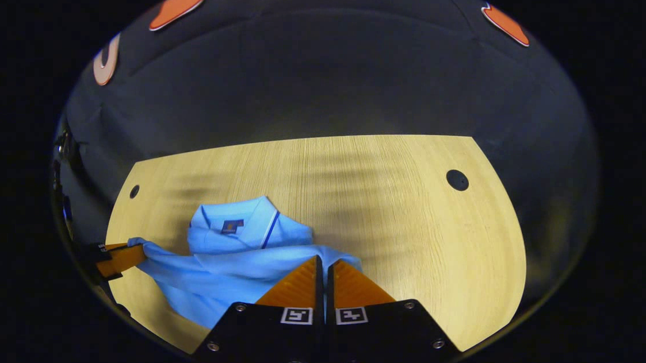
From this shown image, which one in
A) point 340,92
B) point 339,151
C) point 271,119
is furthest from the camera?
point 339,151

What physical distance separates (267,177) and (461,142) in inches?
19.27

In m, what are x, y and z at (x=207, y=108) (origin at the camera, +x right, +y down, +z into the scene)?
(-0.227, -0.163, 0.287)

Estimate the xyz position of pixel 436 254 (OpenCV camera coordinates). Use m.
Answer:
(0.172, 0.126, 0.221)

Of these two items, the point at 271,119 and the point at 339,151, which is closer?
the point at 271,119

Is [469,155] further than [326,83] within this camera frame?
Yes

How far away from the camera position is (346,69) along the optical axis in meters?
0.234

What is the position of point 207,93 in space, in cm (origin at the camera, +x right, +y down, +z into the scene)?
(-21.1, -18.2, 25.3)

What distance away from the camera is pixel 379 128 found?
1.229 ft

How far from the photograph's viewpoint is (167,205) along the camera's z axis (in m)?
0.315

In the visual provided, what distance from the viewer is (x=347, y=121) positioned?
1.164ft

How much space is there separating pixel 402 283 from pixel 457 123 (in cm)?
39.4

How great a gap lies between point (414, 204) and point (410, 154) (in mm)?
140

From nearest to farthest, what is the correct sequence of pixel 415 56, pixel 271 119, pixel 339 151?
pixel 415 56, pixel 271 119, pixel 339 151

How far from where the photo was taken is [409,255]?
8.99 inches

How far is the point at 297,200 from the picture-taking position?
1.021ft

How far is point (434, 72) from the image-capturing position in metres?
0.215

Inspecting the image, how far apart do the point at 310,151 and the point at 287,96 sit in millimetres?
143

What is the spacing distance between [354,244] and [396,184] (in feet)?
0.475

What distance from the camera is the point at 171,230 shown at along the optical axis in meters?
0.272

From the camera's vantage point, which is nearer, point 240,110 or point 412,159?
point 240,110

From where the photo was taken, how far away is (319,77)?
25.1 centimetres

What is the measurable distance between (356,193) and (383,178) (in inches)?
2.55
